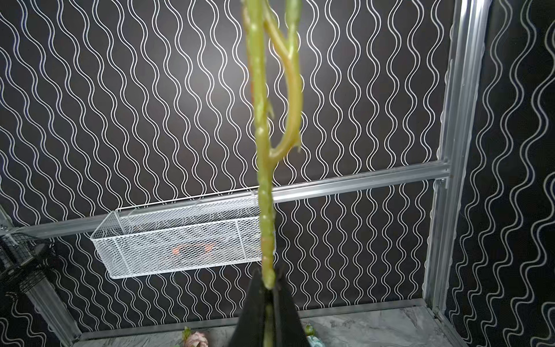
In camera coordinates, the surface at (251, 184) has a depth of 517 mm.
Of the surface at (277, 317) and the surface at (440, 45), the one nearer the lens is the surface at (277, 317).
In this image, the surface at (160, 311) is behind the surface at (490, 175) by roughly 270 mm.
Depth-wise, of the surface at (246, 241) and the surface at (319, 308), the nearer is the surface at (246, 241).
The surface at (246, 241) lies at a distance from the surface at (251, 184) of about 153 mm.
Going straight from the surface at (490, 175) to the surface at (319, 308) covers 551 mm.
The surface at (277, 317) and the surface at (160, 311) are 811 mm apart.
